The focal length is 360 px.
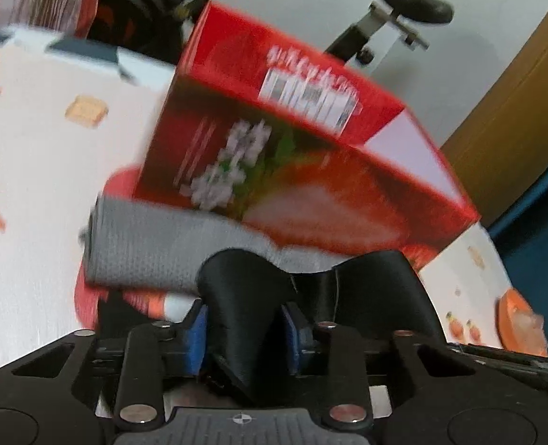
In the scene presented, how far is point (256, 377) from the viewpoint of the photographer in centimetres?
14.0

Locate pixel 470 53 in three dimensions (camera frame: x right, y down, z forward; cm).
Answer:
(53.5, -44.7, 76.9)

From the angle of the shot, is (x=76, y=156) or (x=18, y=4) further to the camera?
(x=18, y=4)

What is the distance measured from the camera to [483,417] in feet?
0.175

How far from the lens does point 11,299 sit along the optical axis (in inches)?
6.84

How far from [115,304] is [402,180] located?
23.0 cm

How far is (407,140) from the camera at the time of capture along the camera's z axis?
438 mm

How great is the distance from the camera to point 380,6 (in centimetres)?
79.2

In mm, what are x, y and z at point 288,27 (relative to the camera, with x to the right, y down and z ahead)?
(60, -649, 1060)

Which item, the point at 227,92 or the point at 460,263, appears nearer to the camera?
the point at 227,92

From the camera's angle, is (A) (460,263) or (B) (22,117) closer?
(B) (22,117)

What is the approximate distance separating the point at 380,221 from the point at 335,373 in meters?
0.242

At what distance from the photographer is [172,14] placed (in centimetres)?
73.3

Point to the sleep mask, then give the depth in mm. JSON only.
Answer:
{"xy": [245, 308], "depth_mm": 156}

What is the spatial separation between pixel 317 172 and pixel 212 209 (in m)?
0.088

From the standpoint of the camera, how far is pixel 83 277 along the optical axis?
21.3 centimetres

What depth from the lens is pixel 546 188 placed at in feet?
2.590

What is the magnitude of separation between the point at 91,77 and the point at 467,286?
23.68 inches
